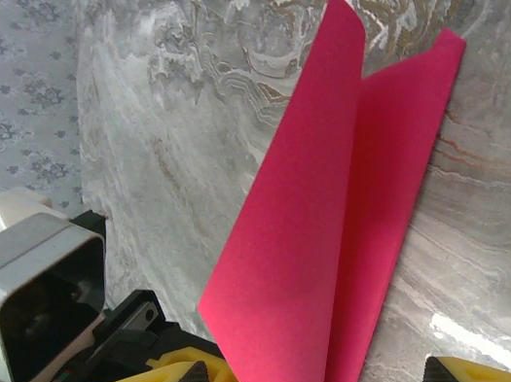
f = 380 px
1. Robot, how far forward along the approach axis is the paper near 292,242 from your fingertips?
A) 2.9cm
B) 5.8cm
A) 2.9cm
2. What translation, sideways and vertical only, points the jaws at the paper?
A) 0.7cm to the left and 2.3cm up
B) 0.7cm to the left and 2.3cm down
A) 0.7cm to the left and 2.3cm up
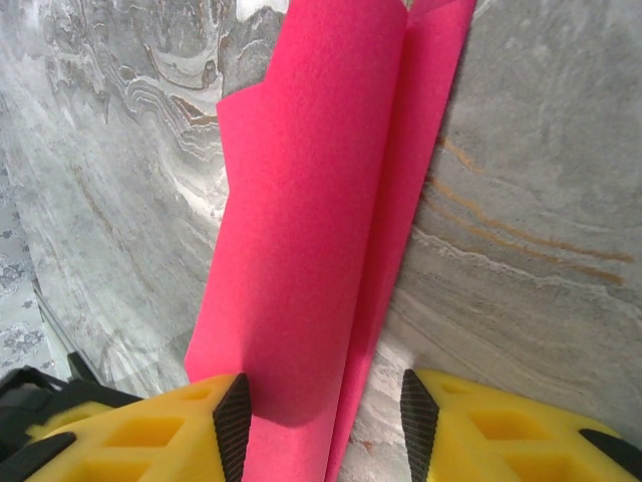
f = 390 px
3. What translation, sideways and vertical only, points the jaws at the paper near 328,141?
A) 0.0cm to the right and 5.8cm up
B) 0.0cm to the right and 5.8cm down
A) 0.0cm to the right and 5.8cm up
